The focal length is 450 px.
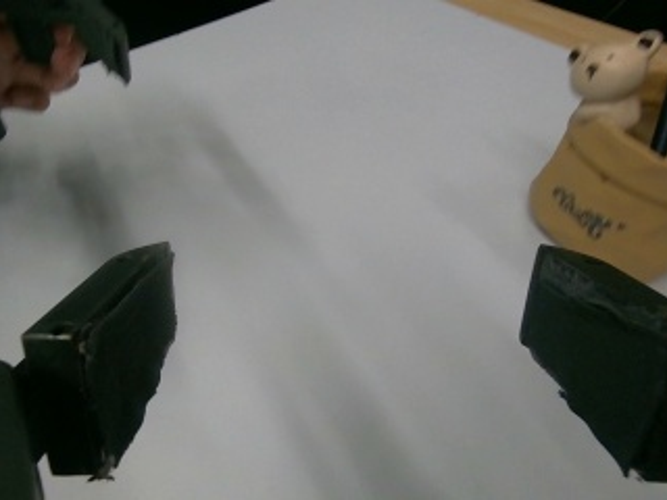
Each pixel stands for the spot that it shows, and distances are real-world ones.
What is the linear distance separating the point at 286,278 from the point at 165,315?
0.577 ft

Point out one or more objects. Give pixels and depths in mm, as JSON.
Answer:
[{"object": "holder", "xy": [640, 192], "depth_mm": 195}]

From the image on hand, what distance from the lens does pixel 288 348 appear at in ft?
0.74

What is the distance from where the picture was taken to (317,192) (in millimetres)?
300

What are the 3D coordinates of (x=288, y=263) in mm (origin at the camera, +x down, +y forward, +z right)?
(8, 263, -26)

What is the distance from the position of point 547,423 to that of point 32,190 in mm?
366

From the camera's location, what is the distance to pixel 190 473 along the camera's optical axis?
0.625 ft

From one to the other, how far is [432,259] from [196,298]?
0.13 meters

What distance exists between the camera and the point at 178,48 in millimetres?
466

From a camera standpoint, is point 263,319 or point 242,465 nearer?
point 242,465

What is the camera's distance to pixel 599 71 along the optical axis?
191 mm

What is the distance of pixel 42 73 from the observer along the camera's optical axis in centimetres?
23.5

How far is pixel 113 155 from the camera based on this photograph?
350 mm

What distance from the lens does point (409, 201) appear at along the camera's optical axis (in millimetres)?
288

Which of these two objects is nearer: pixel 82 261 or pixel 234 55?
pixel 82 261

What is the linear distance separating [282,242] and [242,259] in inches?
1.02

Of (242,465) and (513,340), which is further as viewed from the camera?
(513,340)

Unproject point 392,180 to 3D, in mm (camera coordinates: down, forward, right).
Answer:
(-46, 302, 38)
